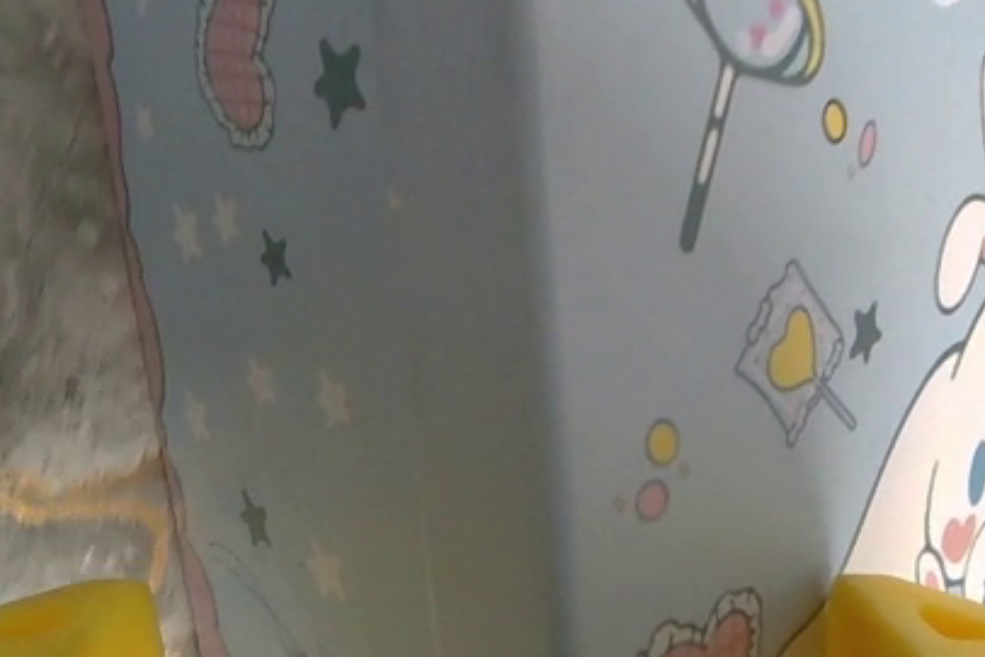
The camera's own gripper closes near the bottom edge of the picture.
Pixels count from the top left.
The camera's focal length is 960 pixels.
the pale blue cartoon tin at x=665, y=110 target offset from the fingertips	Right by 12 millimeters; up by 54 millimeters; back by 7 millimeters.
